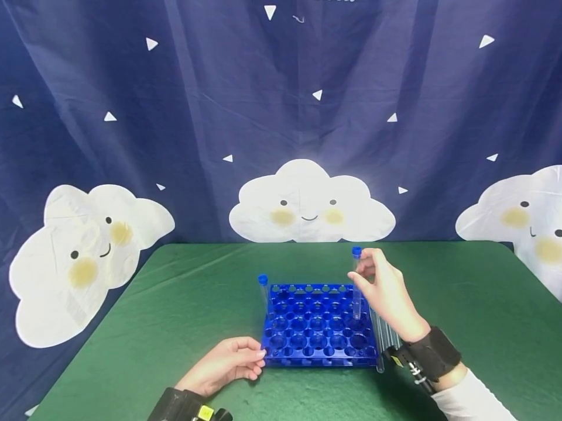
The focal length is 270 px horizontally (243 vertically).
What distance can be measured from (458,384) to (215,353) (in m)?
0.362

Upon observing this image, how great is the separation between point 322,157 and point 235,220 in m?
0.314

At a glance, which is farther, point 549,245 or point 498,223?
point 498,223

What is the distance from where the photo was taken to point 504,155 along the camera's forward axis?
0.596 metres

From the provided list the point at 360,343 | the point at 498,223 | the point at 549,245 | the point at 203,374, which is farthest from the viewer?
the point at 498,223

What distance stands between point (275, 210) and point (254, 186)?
0.312 feet

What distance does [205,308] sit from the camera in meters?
0.634

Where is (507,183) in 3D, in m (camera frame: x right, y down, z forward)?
(0.563, -0.074, 0.633)

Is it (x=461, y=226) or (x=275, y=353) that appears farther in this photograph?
(x=461, y=226)

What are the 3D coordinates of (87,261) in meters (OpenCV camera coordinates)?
(-0.406, 0.119, 0.622)

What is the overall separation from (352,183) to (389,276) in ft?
1.139

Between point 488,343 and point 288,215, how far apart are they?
0.533 m

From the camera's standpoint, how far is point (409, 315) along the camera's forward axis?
37.2 cm

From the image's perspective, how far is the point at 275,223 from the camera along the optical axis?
77.8 cm

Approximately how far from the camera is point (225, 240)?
2.779 ft

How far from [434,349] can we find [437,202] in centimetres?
46.6

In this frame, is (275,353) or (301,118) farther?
(301,118)

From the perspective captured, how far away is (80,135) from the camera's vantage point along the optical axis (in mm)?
634

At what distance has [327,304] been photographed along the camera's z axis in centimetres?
55.9

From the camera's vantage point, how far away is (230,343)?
0.495 metres

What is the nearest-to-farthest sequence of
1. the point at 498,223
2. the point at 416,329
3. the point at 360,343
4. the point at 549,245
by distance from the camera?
the point at 416,329, the point at 360,343, the point at 549,245, the point at 498,223

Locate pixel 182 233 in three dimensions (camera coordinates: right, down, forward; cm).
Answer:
(-29.3, 7.8, 85.7)

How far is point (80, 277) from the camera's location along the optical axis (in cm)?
60.6
